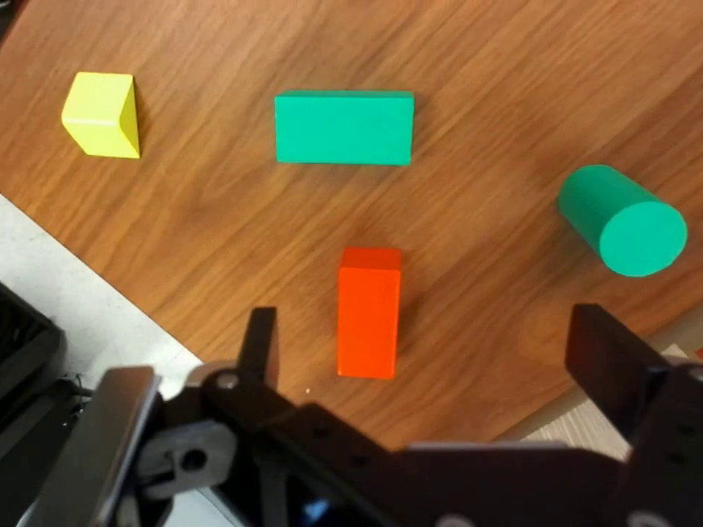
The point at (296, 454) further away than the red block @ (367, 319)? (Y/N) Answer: N
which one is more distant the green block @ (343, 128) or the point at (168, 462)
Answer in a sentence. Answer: Of the green block @ (343, 128) and the point at (168, 462), the more distant from the viewpoint is the green block @ (343, 128).
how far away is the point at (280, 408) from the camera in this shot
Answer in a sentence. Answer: The depth of the point at (280, 408) is 9.8cm.
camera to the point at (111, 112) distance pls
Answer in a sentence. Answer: The point at (111, 112) has a depth from the camera of 26.2cm.
